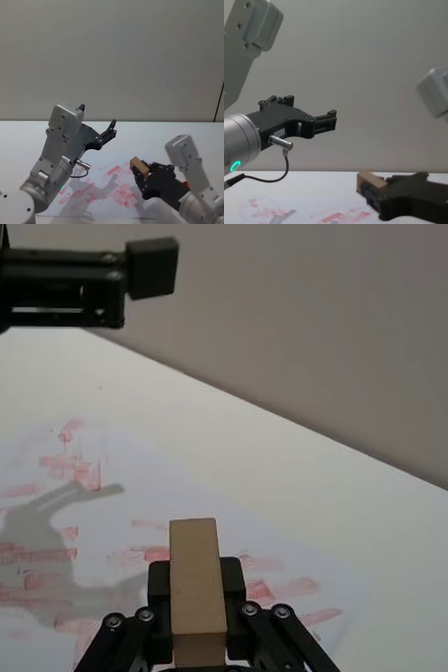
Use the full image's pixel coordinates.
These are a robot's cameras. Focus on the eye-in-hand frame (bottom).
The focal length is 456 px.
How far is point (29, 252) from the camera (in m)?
0.156
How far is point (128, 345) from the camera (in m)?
0.544
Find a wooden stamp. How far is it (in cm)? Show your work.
Location: (196, 583)
Edges: (170, 593), (224, 591)
Size in the image = sqrt((224 - 170)^2 + (593 - 591)^2) = 54 px
Physical size: about 1.8 cm
Distance = focal length * physical size / size in the image = 456 * 1.8 / 54 = 15.2 cm
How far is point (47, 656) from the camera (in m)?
0.250
